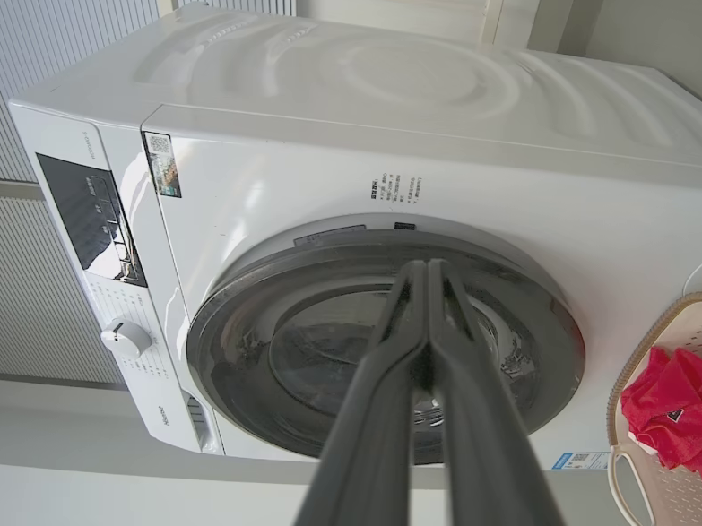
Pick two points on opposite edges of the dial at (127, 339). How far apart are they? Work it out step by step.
True size ~ 5.2 cm
Edge pixels: (110, 322), (141, 353)
Size in pixels = sqrt((141 - 110)**2 + (353 - 322)**2) = 44 px
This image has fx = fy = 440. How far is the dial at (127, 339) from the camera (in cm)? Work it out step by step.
Depth = focal length * true size / size in pixels = 440 * 5.2 / 44 = 52.0 cm
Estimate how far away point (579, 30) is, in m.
1.060
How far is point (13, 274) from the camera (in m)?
1.402
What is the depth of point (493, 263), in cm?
42.5
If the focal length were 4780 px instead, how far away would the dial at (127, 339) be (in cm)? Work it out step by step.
Depth = focal length * true size / size in pixels = 4780 * 5.2 / 44 = 564.9 cm
